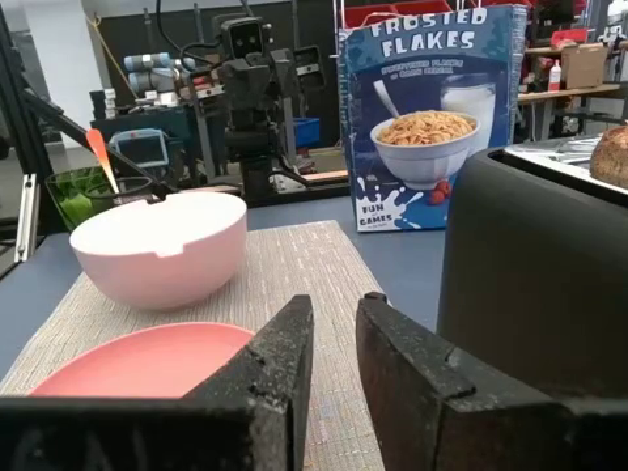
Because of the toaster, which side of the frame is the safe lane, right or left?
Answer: Left.
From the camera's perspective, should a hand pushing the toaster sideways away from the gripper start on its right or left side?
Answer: Left.
